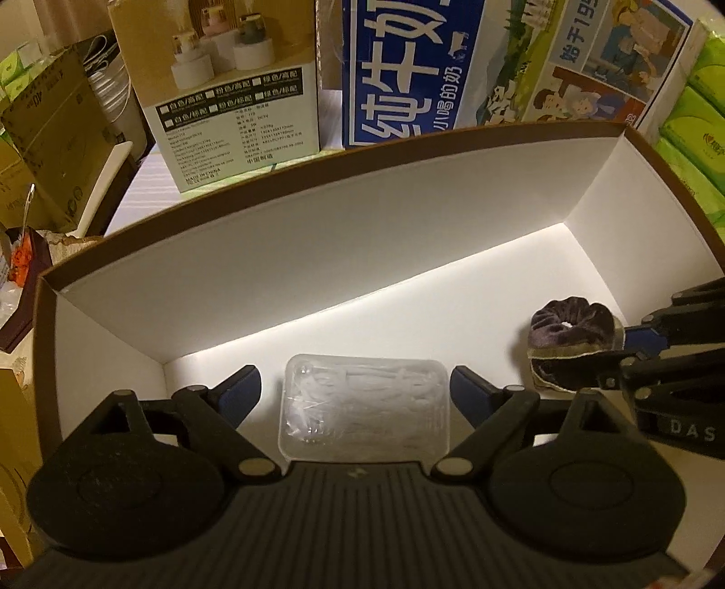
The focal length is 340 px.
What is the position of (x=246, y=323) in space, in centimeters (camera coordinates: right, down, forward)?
(-6.3, 2.1, 18.7)

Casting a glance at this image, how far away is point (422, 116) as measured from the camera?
247mm

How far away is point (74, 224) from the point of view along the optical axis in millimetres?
642

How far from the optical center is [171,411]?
80 mm

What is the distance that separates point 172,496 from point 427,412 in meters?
0.137

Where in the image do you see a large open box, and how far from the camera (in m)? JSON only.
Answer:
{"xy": [317, 254], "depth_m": 0.157}

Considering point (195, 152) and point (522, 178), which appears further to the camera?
point (195, 152)

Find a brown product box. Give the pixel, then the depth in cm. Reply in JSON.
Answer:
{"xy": [227, 91], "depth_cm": 19.6}

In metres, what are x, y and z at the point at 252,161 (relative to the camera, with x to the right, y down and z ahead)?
(-0.088, -0.107, 0.262)

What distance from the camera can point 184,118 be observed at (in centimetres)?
20.0

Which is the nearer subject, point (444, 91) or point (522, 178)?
point (522, 178)

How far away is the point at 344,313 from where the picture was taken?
0.210 metres

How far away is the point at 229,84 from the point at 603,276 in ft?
1.064

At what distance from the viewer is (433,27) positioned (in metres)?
0.174

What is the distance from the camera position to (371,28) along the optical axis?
0.178 m

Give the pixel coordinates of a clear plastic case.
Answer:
[364,408]

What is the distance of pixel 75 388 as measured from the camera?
9.2cm

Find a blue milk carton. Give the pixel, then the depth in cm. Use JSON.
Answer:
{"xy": [398, 73], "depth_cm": 21.1}

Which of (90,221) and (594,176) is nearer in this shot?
(594,176)

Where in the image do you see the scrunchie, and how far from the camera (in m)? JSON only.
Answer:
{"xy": [570, 322], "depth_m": 0.154}

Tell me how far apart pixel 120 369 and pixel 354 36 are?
248mm

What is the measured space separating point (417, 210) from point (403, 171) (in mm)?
31
